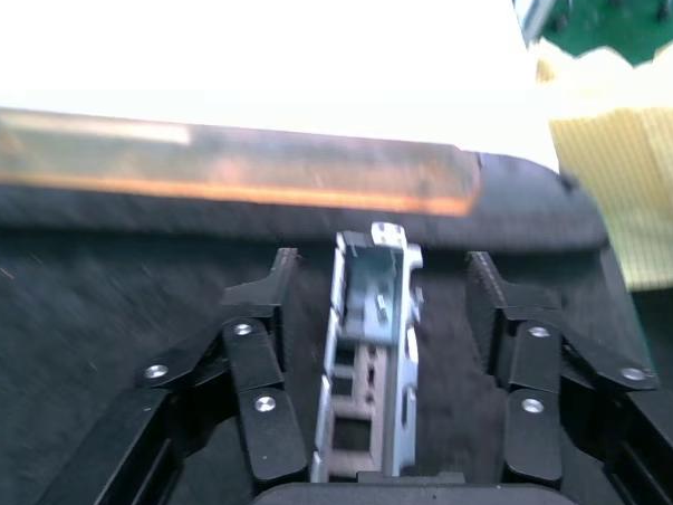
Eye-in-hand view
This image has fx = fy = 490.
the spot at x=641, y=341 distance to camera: 21.9 centimetres
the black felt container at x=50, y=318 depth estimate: 19.3 centimetres
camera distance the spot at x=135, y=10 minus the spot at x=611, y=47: -150.5 centimetres
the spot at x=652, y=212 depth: 31.6 centimetres
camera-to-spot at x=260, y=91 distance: 29.3 centimetres
